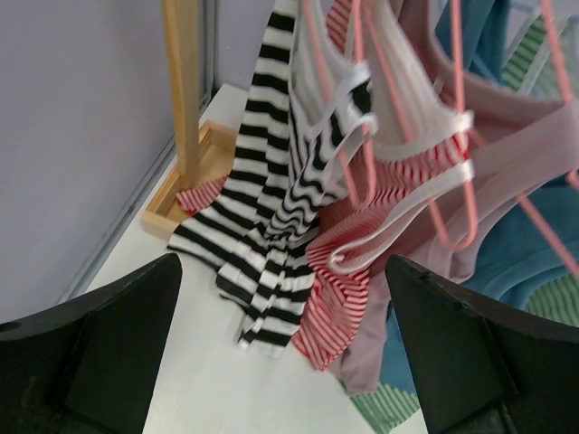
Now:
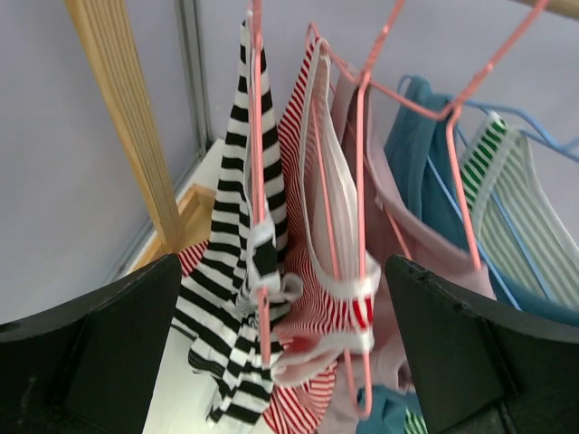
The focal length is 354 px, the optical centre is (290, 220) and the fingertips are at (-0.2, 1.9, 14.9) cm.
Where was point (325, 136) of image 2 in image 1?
[381, 25]
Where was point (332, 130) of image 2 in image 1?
[388, 18]
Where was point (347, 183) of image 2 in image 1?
[411, 61]
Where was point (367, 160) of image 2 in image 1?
[429, 37]
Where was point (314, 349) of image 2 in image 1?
[378, 225]
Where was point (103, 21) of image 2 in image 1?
out of view
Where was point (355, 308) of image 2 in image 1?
[453, 143]
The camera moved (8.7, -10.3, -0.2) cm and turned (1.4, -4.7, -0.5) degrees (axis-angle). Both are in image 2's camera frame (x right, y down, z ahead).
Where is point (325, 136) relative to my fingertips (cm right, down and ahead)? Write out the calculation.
Match in image 1: (381, 25)
Lens distortion: small
With the camera's turn undone = (381, 25) rotated by (-1.4, 4.7, 0.5) degrees = (413, 32)
Shift in y = 32 - 136 = -104 px
Pixels from centre = 32 - 220 = -188 px
Depth = (focal length * move down - pixels from centre * move ahead) / shift = (354 * (-10.3) - (-188) * (-0.2)) / (-104) = (-3646.2 - 37.6) / (-104) = -3683.8 / (-104) = 35.4 cm
Right of the camera = (x - centre x) * depth / focal length = (325 - 290) * 35.4 / 354 = 3.5 cm
Down from the camera = (y - centre y) * depth / focal length = (136 - 220) * 35.4 / 354 = -8.4 cm
From the fingertips = (right, down, depth) - fingertips = (3.5, -8.4, 35.4) - (-0.2, 1.9, 14.9) = (3.7, -10.3, 20.5) cm
Between the fingers? no
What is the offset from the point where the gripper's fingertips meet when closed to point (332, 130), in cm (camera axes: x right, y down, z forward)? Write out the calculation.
Match in image 1: (388, 18)
Lens distortion: small
With the camera's turn undone = (388, 18) rotated by (-1.4, 4.7, 0.5) degrees = (420, 25)
Shift in y = 25 - 130 = -105 px
Pixels from centre = 25 - 220 = -195 px
Depth = (focal length * move down - pixels from centre * move ahead) / shift = (354 * (-10.3) - (-195) * (-0.2)) / (-105) = (-3646.2 - 39) / (-105) = -3685.2 / (-105) = 35.1 cm
Right of the camera = (x - centre x) * depth / focal length = (332 - 290) * 35.1 / 354 = 4.2 cm
Down from the camera = (y - centre y) * depth / focal length = (130 - 220) * 35.1 / 354 = -8.9 cm
From the fingertips = (right, down, depth) - fingertips = (4.2, -8.9, 35.1) - (-0.2, 1.9, 14.9) = (4.4, -10.8, 20.2) cm
Between the fingers? no
